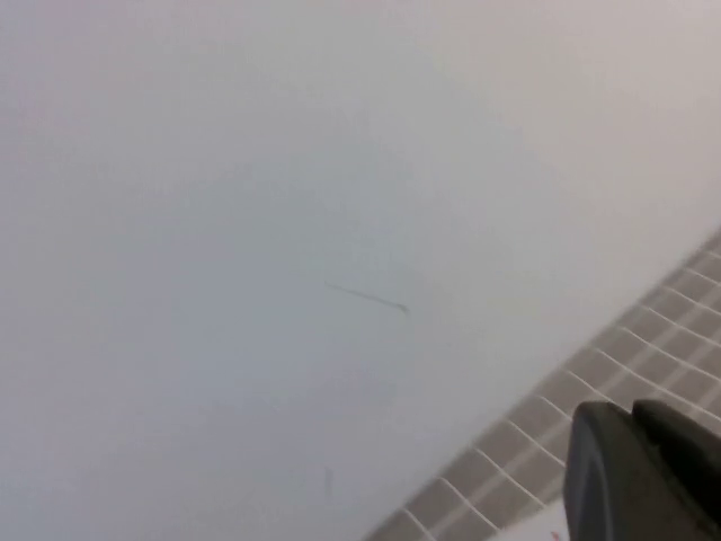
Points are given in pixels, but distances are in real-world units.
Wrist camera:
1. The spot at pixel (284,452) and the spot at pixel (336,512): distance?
Close to 10.6 cm.
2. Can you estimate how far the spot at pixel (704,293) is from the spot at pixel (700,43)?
It's about 33.1 cm.
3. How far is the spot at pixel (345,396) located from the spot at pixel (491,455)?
Straight line: 21.6 cm.
